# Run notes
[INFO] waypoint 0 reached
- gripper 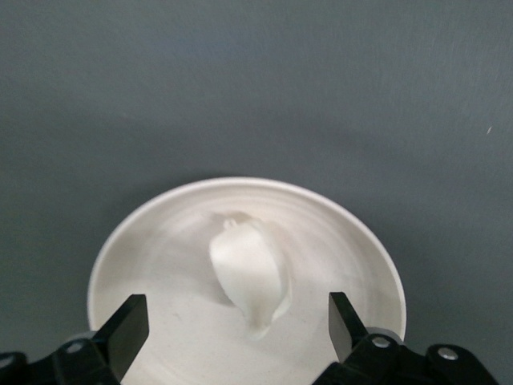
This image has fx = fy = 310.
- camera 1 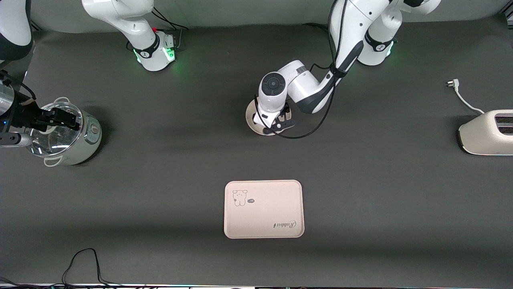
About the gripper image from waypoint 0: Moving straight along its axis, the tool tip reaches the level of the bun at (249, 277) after 3.4 cm.
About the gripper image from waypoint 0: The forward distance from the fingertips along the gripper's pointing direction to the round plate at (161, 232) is 3.0 cm.
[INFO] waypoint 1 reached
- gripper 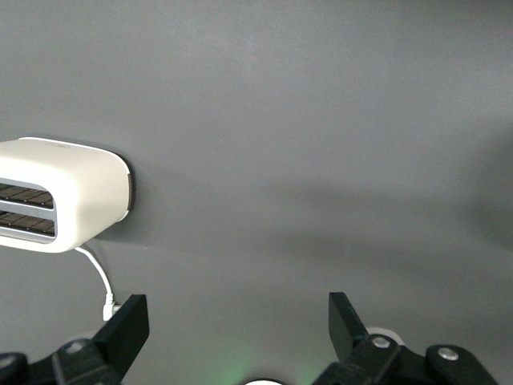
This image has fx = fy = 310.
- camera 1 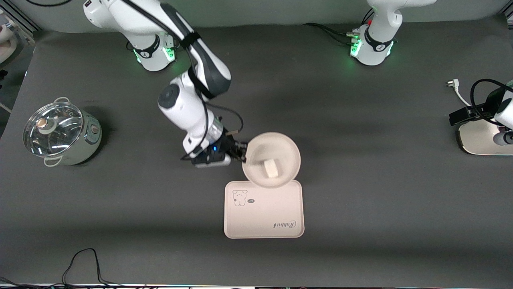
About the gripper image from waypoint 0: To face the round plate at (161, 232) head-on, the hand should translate 5.0 cm to the left and 3.7 cm up.
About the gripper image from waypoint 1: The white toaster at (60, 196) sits 41.0 cm from the camera.
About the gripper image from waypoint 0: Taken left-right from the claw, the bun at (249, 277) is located 0.4 cm to the right.
